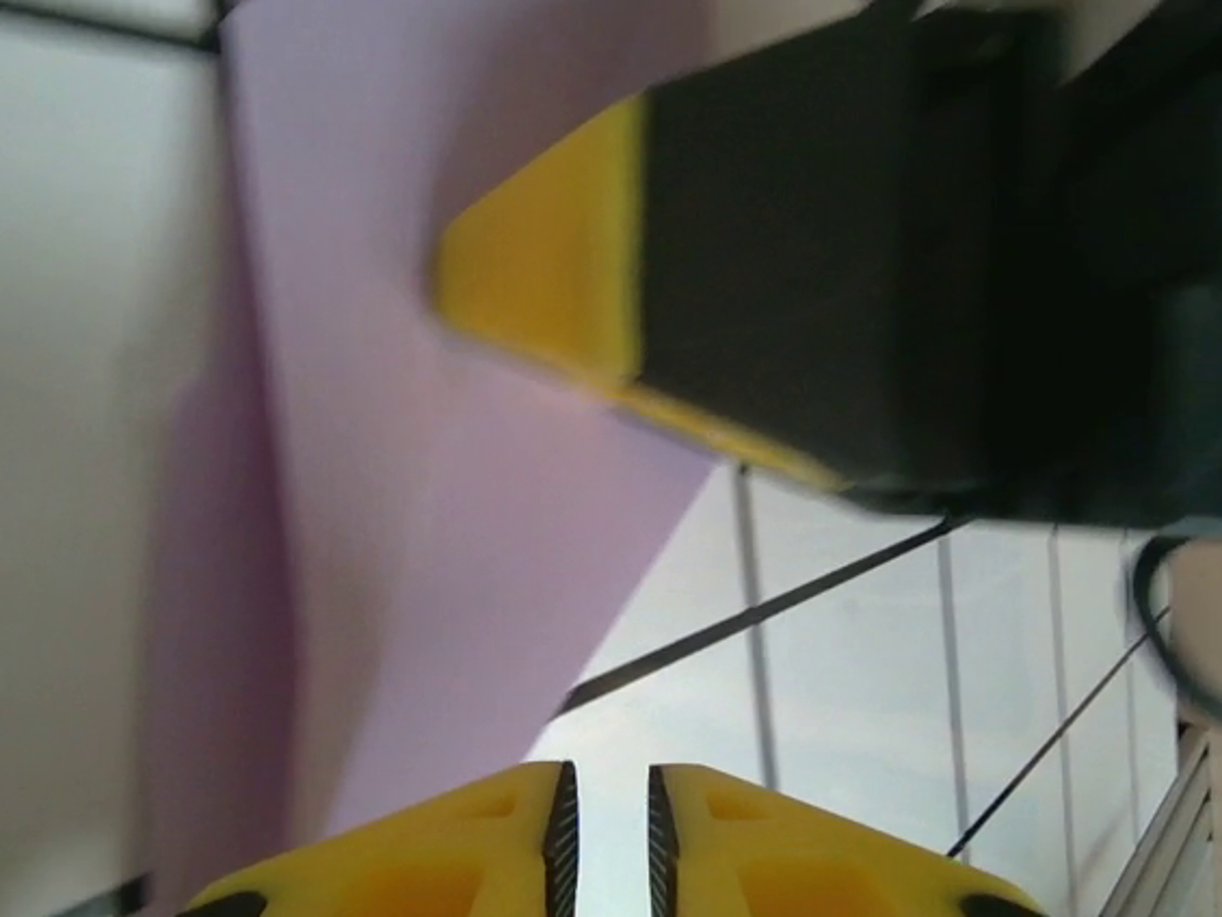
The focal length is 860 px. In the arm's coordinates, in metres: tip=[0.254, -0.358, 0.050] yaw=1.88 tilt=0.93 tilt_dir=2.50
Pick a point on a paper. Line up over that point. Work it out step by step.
Paper: at (414, 466)
Where the gripper would land: (391, 731)
Gap right in the picture ≈ 0.004 m
Gap up in the picture ≈ 0.039 m
Picture right, in the arm's axes = (cos(yaw), sin(yaw)) = (cos(1.88), sin(1.88)) = (-0.304, 0.953)
Picture up, in the arm's axes = (-sin(yaw), cos(yaw)) = (-0.953, -0.304)
Move = gap right × picture right + gap up × picture up = 0.004 × (-0.304, 0.953) + 0.039 × (-0.953, -0.304) = (-0.038, -0.008) m
Goal = tip + move = (0.254, -0.358) + (-0.038, -0.008) = (0.216, -0.366) m
Length of the move = √((-0.038)² + (-0.008)²) = 0.039 m
Lined up to begin with (within 0.02 m)? 0.039 ≥ 0.02, so no
